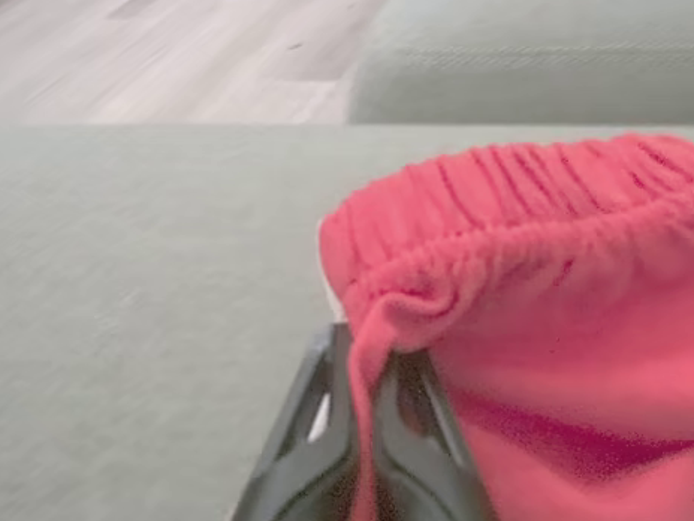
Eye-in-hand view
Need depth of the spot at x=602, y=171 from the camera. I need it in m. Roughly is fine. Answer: 0.11
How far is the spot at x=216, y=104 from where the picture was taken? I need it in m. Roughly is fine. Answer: 1.30
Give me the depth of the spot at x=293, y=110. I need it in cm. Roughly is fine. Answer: 122
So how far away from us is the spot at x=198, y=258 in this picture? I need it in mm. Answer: 289
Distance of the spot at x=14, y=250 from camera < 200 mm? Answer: nope
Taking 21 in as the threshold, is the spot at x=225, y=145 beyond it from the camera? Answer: nope
